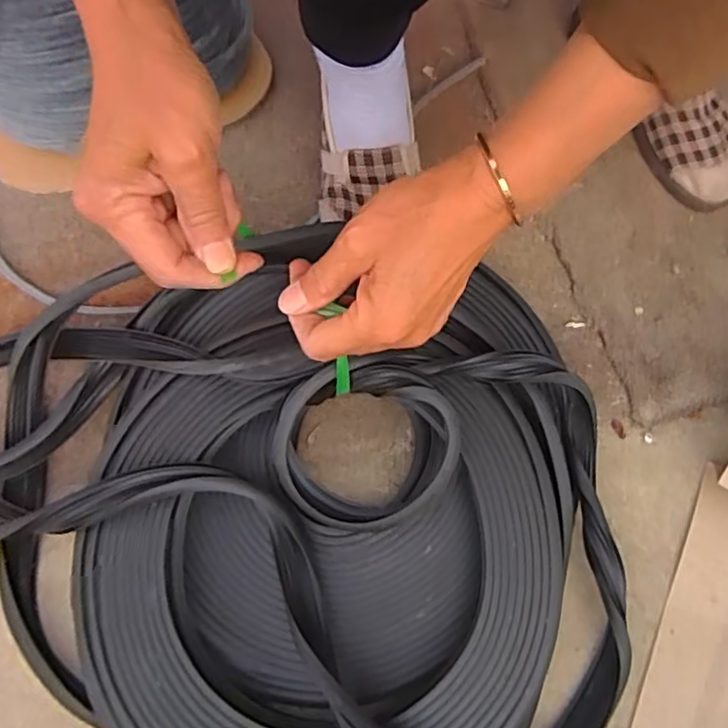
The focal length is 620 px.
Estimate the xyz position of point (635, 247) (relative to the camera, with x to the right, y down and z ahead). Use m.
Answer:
(0.245, -0.105, 0.517)

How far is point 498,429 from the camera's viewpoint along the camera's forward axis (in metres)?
0.43

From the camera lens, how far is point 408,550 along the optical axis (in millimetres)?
451

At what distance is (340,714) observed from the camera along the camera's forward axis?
39.7 centimetres

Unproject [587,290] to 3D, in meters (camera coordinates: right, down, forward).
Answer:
(0.195, -0.065, 0.508)

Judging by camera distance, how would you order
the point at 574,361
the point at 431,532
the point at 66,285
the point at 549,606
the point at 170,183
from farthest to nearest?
the point at 66,285 → the point at 574,361 → the point at 431,532 → the point at 549,606 → the point at 170,183

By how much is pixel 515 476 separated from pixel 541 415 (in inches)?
1.81

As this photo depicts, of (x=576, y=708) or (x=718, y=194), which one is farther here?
(x=718, y=194)

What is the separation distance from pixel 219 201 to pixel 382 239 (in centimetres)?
8.8

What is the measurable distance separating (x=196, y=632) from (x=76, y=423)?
0.572 feet

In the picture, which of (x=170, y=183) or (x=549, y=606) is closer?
(x=170, y=183)

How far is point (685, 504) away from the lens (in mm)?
458

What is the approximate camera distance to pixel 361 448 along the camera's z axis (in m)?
0.49

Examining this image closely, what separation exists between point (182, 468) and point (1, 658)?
18.1 cm

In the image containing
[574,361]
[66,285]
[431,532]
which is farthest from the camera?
[66,285]

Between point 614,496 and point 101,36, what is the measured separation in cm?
43.9

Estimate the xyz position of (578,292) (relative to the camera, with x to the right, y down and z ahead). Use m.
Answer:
(0.188, -0.063, 0.510)

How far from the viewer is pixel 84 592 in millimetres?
447

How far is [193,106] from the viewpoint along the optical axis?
0.990ft

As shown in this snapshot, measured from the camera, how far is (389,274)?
0.31m

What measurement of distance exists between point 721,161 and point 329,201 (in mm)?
349

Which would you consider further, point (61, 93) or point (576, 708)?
point (61, 93)

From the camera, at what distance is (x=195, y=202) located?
1.053ft
